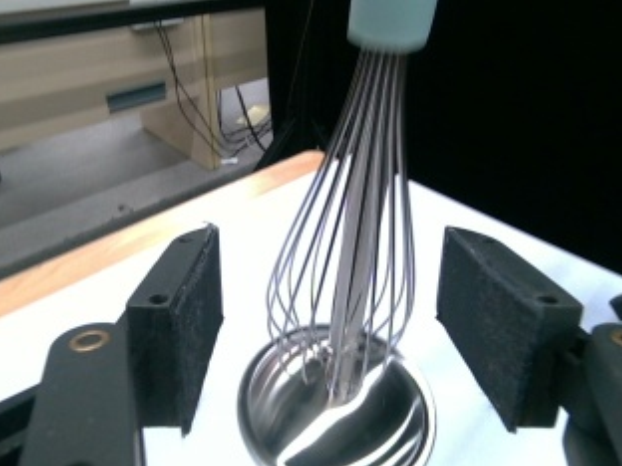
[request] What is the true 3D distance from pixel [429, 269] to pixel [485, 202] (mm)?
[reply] 859 mm.
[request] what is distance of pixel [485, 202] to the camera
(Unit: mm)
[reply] 1222 mm.
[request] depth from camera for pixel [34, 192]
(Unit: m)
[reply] 1.601 m.
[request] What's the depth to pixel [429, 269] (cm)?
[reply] 45.1 cm.
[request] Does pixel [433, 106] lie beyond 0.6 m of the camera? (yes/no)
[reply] Yes.
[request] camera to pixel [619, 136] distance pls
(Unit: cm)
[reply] 93.1 cm.
